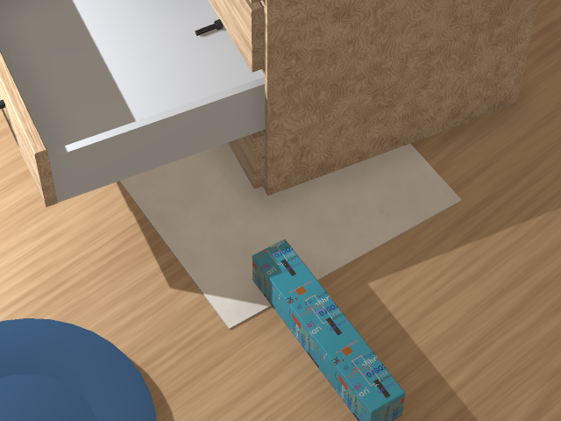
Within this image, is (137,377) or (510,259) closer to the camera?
(137,377)

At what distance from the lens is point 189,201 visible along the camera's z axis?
1.459 meters

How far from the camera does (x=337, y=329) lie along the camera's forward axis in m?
1.316

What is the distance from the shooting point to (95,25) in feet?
4.820

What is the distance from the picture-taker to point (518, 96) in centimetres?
153.3

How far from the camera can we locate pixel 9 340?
134.6cm

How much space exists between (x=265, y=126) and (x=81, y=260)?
229 mm

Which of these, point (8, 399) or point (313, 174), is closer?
point (8, 399)

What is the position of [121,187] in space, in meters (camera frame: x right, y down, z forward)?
(-0.165, -0.024, 1.471)

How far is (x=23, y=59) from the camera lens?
1.441m

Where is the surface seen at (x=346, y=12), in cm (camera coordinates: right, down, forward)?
(6.0, -18.0, 129.4)

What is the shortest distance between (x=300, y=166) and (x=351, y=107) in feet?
0.281

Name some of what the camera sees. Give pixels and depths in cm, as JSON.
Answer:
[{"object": "box", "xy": [327, 335], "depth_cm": 131.2}]

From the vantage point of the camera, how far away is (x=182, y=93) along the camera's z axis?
4.643 ft

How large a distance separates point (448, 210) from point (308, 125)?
0.575 ft

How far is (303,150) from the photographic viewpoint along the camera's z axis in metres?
1.429

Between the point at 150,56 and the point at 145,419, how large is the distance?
379mm
